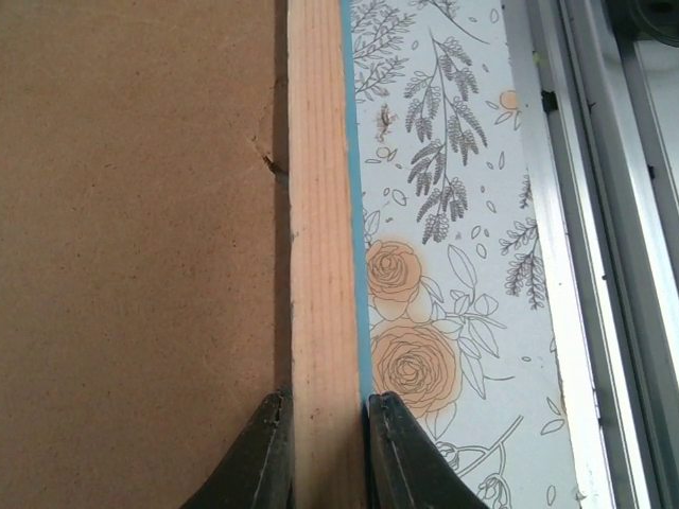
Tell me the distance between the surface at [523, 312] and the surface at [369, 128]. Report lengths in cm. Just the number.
11
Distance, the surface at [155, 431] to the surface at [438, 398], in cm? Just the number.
12
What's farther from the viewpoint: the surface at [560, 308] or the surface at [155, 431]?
surface at [560, 308]
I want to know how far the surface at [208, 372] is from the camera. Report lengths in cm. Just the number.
10
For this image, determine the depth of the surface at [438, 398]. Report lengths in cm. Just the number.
18
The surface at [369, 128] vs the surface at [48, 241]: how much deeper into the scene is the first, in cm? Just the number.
10
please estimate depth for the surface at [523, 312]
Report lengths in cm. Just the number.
19
